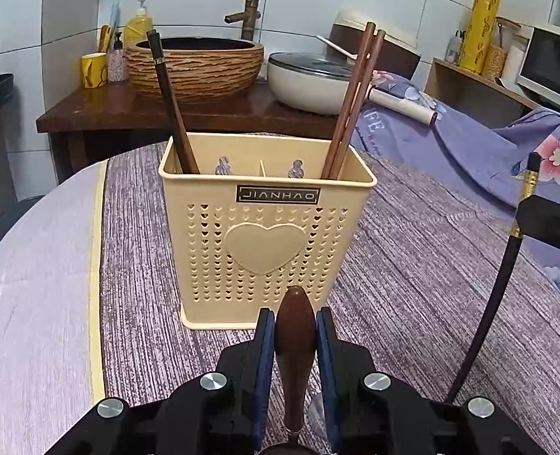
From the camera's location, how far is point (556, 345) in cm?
29.8

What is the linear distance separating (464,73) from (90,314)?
1257 millimetres

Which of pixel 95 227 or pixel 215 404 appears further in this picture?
pixel 95 227

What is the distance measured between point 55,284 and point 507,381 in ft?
1.560

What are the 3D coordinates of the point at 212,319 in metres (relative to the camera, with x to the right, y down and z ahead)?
(-0.060, 0.080, 0.287)

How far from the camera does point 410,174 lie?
61.3 cm

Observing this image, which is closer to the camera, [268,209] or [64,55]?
[268,209]

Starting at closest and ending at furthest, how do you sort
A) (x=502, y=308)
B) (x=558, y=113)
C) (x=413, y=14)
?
(x=502, y=308), (x=558, y=113), (x=413, y=14)

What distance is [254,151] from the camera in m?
0.264

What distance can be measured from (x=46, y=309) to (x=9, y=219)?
712 mm

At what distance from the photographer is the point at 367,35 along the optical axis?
0.247 m

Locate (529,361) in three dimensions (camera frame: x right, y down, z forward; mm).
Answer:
(276, 150, 279)

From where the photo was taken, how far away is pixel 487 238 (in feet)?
1.548

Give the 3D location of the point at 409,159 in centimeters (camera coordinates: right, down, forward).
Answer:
(32.1, -17.0, 79.0)

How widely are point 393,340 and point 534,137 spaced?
0.756 m

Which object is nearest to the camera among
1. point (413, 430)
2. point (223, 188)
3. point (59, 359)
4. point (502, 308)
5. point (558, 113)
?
point (413, 430)

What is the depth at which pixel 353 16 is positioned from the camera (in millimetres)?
883

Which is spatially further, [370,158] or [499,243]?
[370,158]

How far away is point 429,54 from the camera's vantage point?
3.764 ft

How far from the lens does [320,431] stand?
224 millimetres

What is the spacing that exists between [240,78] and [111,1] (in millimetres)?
639

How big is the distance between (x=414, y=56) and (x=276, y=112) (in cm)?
53.3

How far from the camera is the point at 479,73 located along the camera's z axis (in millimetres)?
1013
